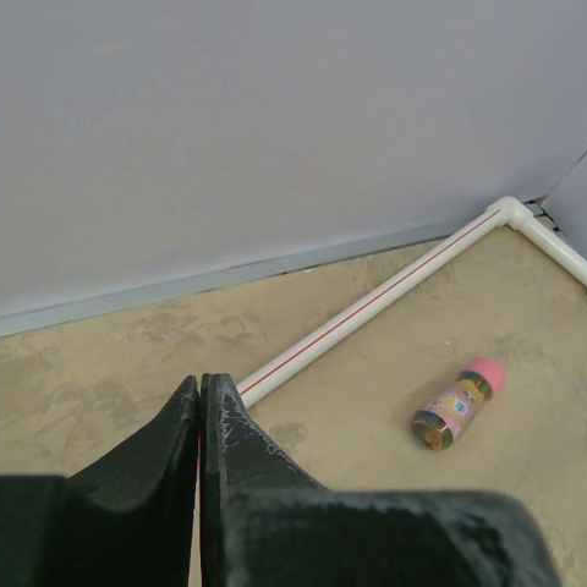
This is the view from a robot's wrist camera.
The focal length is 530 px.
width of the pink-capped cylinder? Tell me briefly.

3.8 centimeters wide.

